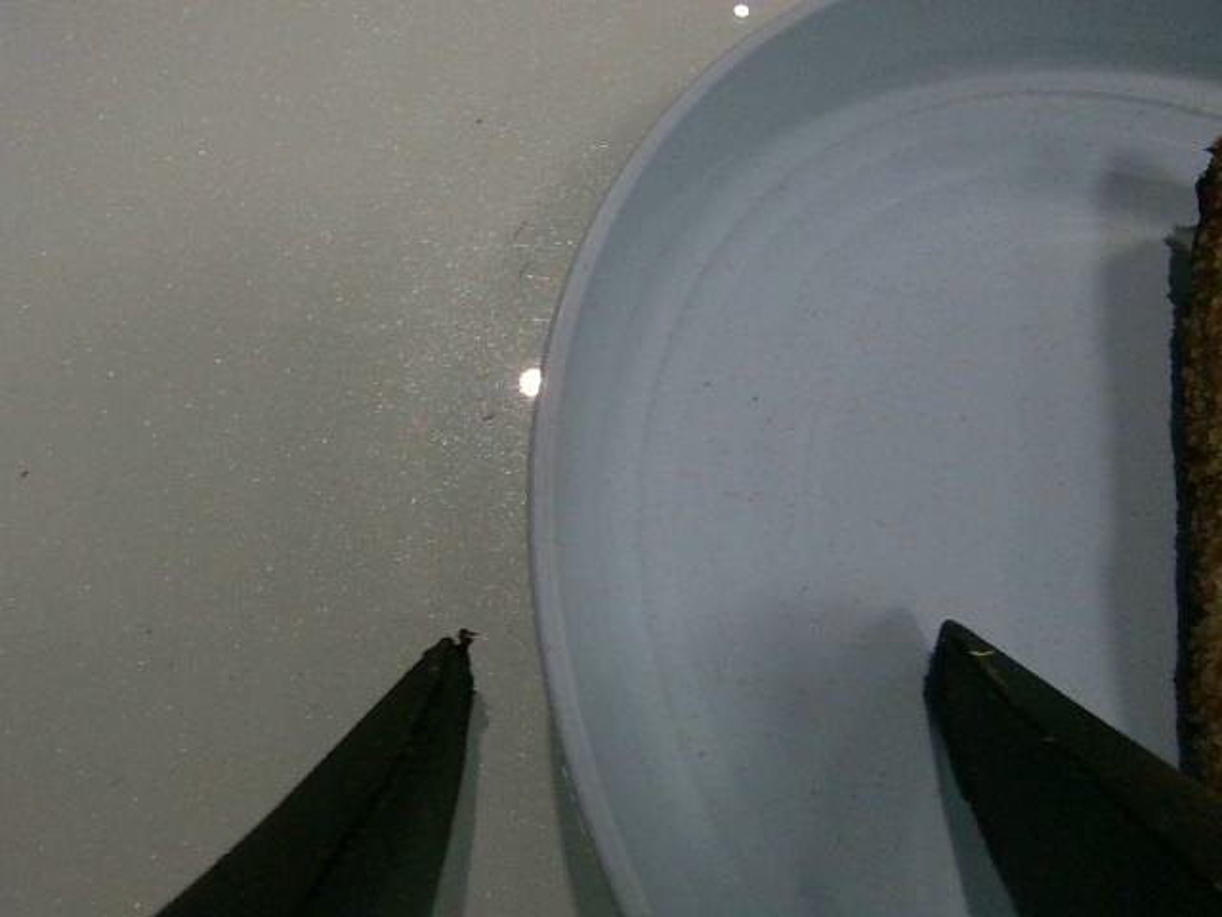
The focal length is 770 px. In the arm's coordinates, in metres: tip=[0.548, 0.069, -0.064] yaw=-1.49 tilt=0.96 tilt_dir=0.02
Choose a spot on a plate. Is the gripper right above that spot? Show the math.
Plate: pixel (854, 405)
Going straight down, the gripper lands at: (675, 632)
Offset right in the picture ≈ 0.029 m
Offset up in the picture ≈ 0.036 m
Picture right, in the arm's axes = (cos(yaw), sin(yaw)) = (cos(-1.49), sin(-1.49)) = (0.081, -0.997)
Picture up, in the arm's axes = (-sin(yaw), cos(yaw)) = (0.997, 0.081)
Move = offset right × picture right + offset up × picture up = 0.029 × (0.081, -0.997) + 0.036 × (0.997, 0.081) = (0.038, -0.026) m
Target = tip + move = (0.548, 0.069) + (0.038, -0.026) = (0.586, 0.043) m
Length of the move = √(0.038² + (-0.026)²) = 0.046 m
Lined up (within 0.02 m)? 0.046 ≥ 0.02, so no
